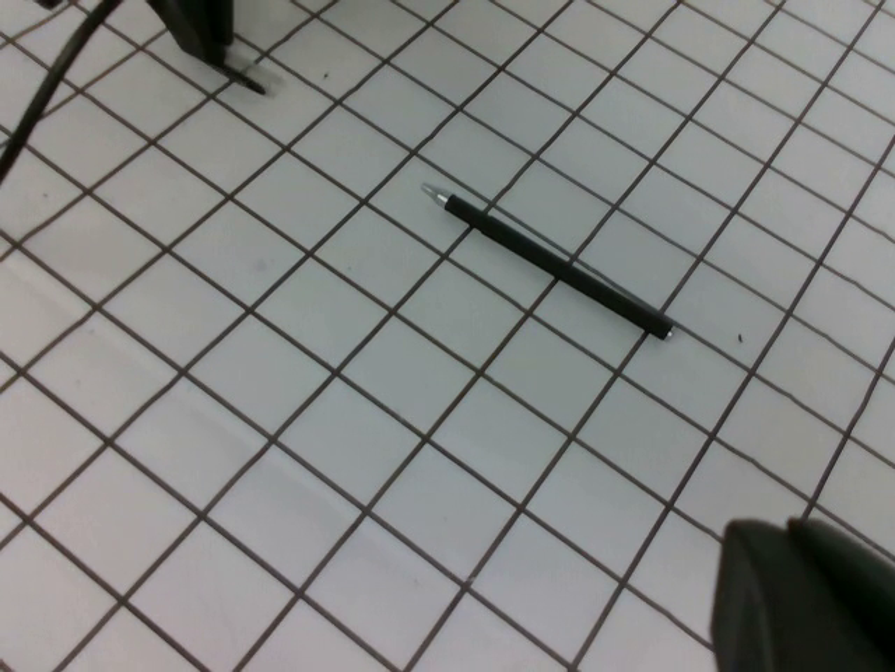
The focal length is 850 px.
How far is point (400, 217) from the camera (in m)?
0.419
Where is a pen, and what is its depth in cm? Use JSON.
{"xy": [635, 311], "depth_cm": 40.7}
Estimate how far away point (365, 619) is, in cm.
33.2
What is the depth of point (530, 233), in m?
0.425
